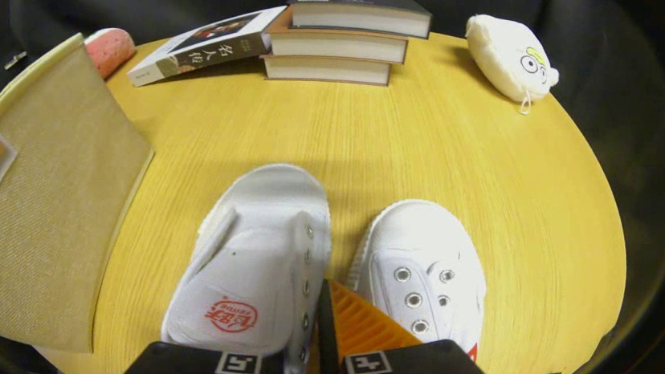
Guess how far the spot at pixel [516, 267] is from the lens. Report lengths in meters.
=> ~0.176 m.
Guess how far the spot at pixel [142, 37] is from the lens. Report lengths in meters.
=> ~0.500 m.
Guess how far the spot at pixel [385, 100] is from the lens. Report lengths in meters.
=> ~0.298 m.
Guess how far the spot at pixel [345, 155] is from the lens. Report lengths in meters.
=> ~0.244 m.
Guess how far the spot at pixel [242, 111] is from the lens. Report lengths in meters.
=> ~0.283 m.
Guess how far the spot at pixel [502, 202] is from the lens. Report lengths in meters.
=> ~0.214 m.
